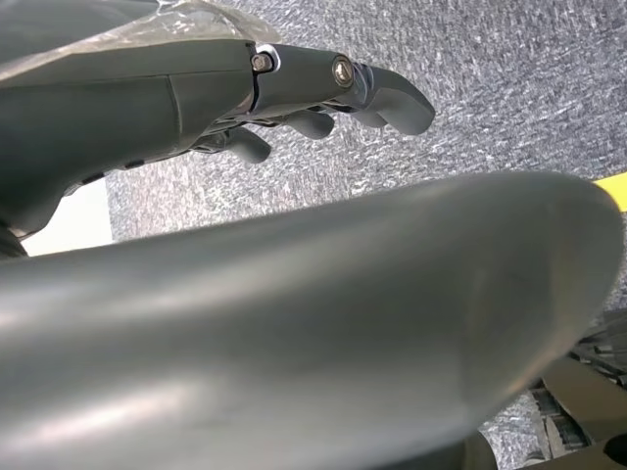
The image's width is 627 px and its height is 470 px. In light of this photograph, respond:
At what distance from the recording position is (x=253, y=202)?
2.891ft

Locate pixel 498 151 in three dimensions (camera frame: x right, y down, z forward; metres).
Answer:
(0.263, -0.119, 0.598)

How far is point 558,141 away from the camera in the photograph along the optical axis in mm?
553

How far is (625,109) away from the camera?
0.511m

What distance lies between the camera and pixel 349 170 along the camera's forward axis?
74.3 cm

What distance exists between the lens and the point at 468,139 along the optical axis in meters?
0.623

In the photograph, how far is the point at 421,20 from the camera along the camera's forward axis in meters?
0.666

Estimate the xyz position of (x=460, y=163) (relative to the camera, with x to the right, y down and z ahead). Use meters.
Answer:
(0.220, -0.108, 0.629)

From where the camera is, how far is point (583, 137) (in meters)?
0.537

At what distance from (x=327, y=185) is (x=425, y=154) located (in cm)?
18.8

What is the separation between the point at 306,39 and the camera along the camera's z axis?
31.47 inches

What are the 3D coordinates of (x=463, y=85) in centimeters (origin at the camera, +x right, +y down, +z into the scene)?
(22.4, -22.3, 62.7)

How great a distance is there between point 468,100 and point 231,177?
0.510m

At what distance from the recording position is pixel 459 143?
62.9 cm

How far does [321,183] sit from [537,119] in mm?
361

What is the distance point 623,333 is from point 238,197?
2.284ft

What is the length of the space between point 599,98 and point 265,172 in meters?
0.567

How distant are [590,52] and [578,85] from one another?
4.2 cm
